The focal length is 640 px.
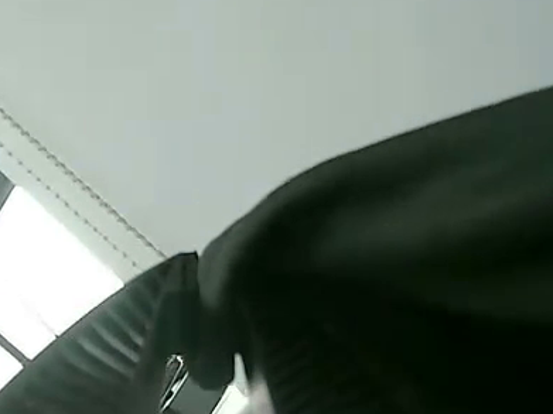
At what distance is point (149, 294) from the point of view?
0.392 feet

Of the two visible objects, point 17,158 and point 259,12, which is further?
point 17,158

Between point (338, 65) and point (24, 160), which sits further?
point (24, 160)

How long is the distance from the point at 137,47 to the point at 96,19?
0.177 ft

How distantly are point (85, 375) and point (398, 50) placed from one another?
1.772ft

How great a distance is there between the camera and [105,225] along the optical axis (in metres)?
0.67

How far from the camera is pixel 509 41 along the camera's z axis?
0.56 metres

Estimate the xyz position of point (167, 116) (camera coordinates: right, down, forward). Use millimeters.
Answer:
(-112, -93, 649)

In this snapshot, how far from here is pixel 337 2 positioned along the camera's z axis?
1.945 feet

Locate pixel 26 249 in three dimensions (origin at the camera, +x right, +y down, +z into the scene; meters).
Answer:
(-0.551, 0.094, 1.393)

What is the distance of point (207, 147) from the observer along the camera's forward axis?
64.7 centimetres

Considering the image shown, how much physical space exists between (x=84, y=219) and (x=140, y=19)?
220 millimetres

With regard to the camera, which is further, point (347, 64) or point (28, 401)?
point (347, 64)

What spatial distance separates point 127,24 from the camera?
2.094ft

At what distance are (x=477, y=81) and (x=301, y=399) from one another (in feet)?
1.76

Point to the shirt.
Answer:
(471,231)

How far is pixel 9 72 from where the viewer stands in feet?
2.22

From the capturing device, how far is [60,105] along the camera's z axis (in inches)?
26.38
